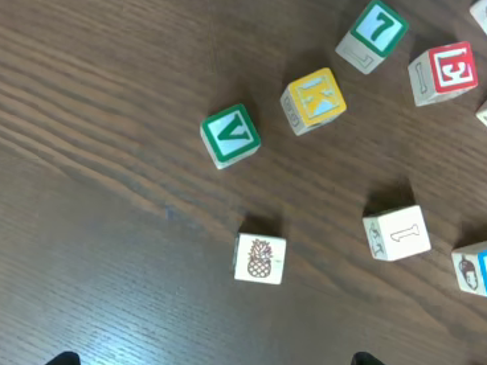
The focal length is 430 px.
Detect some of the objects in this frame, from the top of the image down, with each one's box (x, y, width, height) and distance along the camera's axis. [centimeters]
white number block: [409, 42, 70, 64], 27.9 cm
yellow letter block: [281, 67, 66, 68], 27.7 cm
white pineapple block: [363, 205, 68, 57], 27.8 cm
white pineapple block: [234, 233, 52, 51], 27.5 cm

